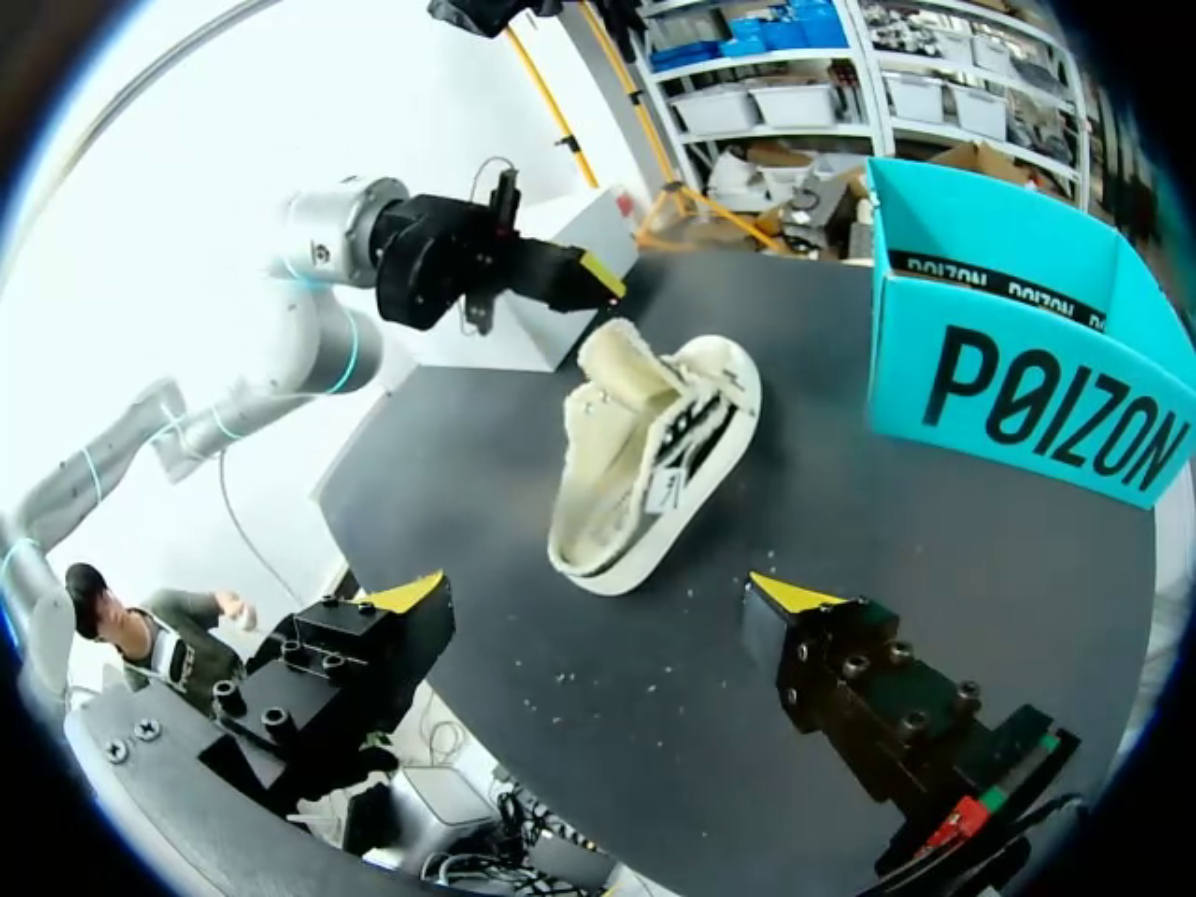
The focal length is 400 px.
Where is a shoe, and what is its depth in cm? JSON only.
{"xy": [656, 449], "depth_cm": 26.2}
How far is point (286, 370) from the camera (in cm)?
23.4
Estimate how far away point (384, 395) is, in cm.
116.1
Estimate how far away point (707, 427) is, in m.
0.296
